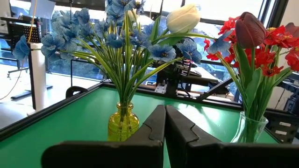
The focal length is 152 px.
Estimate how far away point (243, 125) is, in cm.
30.2
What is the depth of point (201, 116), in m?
0.627
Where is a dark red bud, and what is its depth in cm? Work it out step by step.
Location: (250, 29)
Endpoints: (250, 13), (250, 48)
Span in pixels = 48 - 13 = 35 px
Real span ~ 4.4 cm
Depth = focal length * real span / span in pixels = 152 * 4.4 / 35 = 19.1 cm
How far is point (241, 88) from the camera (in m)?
0.262
